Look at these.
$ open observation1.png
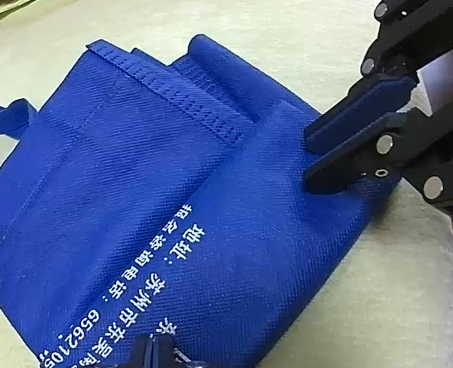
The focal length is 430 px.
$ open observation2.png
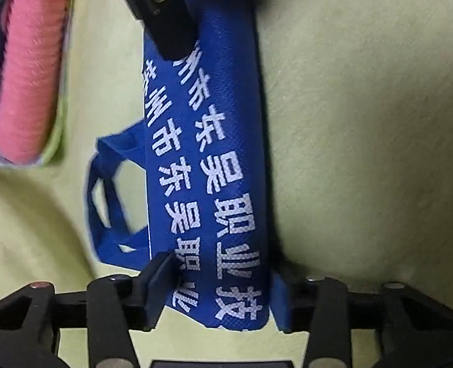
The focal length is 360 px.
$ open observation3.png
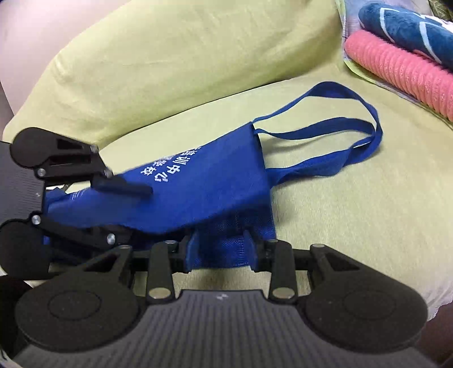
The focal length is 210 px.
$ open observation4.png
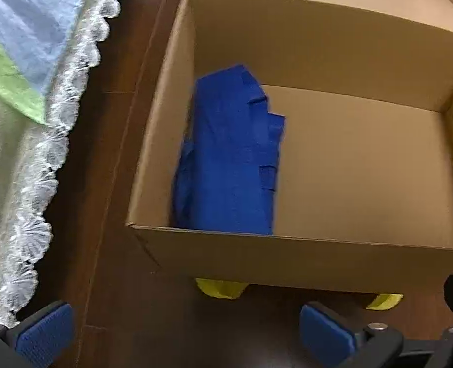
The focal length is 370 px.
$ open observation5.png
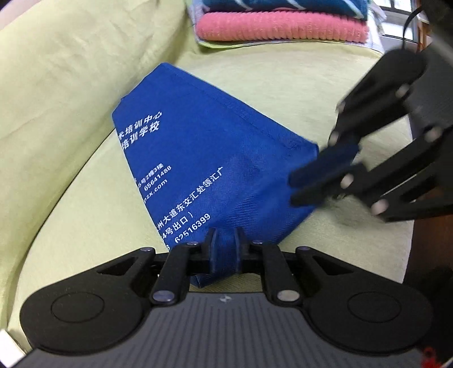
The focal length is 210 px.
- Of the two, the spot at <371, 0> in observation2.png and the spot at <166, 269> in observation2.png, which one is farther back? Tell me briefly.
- The spot at <166, 269> in observation2.png sits farther back.
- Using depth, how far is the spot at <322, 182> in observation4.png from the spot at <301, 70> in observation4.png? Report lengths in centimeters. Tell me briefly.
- My estimate is 11.8cm.
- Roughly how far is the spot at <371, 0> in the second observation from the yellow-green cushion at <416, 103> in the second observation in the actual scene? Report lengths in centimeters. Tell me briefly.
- Around 3.6cm.
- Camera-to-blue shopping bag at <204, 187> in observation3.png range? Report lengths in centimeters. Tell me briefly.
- About 16.5cm from the camera.
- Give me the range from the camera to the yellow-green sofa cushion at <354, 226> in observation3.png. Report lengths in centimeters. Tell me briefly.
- 13.2cm, roughly.
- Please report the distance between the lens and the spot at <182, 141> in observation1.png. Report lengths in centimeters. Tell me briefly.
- It's 20.4cm away.
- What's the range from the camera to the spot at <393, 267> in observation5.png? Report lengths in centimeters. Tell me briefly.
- Roughly 12.7cm.
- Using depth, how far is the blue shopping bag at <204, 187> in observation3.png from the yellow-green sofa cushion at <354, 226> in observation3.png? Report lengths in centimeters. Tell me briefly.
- It's about 12.3cm.
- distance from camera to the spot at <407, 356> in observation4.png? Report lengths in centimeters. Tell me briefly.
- Maybe 8.3cm.
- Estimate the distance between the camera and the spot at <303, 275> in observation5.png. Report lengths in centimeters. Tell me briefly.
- About 7.6cm from the camera.
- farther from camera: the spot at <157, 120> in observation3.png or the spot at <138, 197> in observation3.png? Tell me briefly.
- The spot at <157, 120> in observation3.png is the farther one.
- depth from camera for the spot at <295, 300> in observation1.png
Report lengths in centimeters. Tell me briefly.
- 16.8cm or so.
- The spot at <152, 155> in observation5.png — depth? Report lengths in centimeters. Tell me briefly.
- It's roughly 25.5cm from the lens.
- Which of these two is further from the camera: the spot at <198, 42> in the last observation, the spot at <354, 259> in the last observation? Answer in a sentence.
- The spot at <198, 42> in the last observation, it's more distant.
